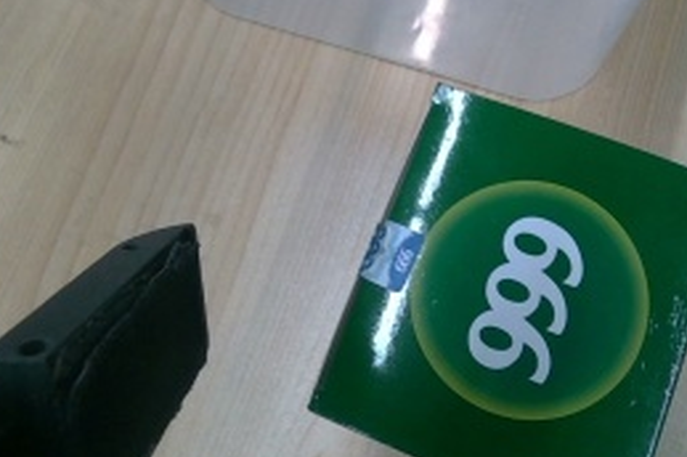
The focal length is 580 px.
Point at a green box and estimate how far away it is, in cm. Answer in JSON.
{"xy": [513, 333], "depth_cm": 13.1}
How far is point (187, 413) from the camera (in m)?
0.211
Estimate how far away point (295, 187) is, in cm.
22.5
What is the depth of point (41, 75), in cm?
24.6
